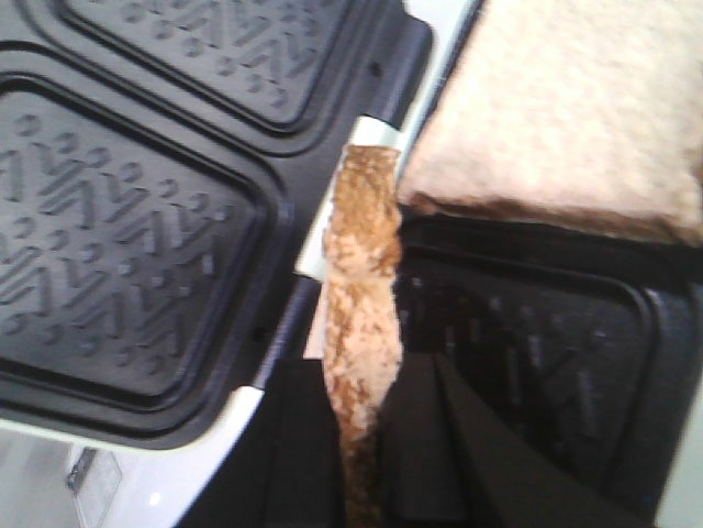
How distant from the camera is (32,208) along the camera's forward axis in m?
0.20

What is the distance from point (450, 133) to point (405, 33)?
3.47 inches

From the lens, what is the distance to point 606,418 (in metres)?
0.14

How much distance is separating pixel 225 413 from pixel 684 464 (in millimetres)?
167

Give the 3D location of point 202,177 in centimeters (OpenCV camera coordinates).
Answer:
(-6.0, -3.0, 22.3)

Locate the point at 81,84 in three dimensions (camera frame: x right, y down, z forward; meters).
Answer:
(-0.098, -0.062, 0.201)

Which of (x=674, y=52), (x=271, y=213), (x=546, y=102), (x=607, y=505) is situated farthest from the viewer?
(x=271, y=213)

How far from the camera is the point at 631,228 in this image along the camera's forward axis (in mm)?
138

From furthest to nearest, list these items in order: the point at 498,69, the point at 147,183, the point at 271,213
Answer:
the point at 271,213 > the point at 147,183 > the point at 498,69

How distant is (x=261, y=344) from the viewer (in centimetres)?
23.3

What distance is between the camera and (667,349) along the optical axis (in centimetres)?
12.9

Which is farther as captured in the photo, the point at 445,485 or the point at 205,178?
the point at 205,178

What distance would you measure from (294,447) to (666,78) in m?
0.13

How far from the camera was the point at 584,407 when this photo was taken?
5.60 inches

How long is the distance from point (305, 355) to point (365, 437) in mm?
137

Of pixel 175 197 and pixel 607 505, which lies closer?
pixel 607 505

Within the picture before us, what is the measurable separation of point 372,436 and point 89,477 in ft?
1.75

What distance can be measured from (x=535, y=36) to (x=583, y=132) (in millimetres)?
49

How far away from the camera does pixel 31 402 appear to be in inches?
7.82

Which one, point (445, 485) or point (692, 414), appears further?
point (692, 414)

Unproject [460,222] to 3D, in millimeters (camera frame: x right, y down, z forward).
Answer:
(40, -10, 195)

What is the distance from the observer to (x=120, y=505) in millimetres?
454

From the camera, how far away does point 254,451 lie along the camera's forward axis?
3.59 inches
